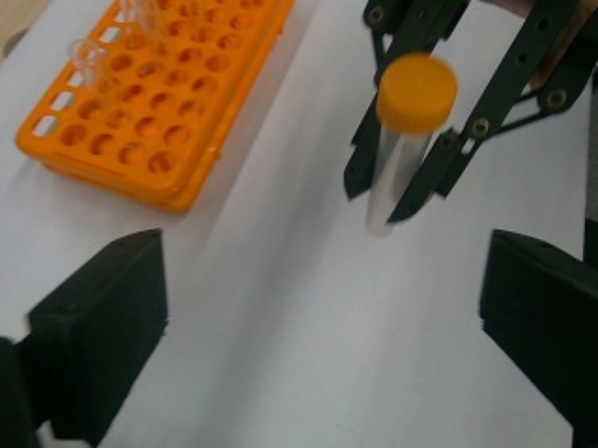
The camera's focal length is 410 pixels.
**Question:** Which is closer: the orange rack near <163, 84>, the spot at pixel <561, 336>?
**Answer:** The spot at pixel <561, 336>, it seems.

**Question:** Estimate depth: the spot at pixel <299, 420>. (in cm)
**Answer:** Around 24.4 cm.

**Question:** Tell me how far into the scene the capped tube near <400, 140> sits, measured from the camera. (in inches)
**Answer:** 4.8 in or so.

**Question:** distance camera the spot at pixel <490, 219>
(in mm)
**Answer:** I'd say 299 mm.

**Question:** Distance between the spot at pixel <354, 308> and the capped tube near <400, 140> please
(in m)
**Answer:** Roughly 0.172 m.

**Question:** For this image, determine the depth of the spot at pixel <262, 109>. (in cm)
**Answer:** Close to 33.4 cm.

